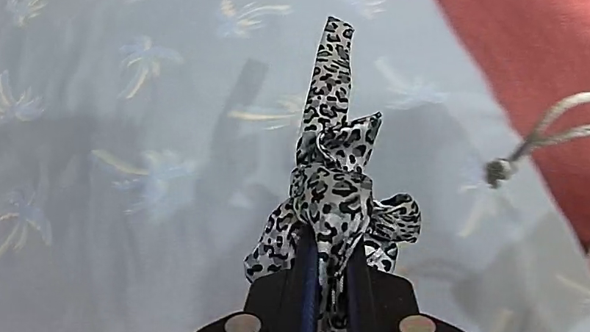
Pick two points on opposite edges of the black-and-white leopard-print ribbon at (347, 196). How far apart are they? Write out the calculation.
Real span ~ 4.2 cm
Opposite edges: (291, 177), (420, 221)
Span in the image = sqrt((420 - 291)**2 + (221 - 177)**2) = 136 px
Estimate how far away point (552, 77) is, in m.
0.39
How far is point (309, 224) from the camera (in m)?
0.12
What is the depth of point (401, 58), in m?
0.30
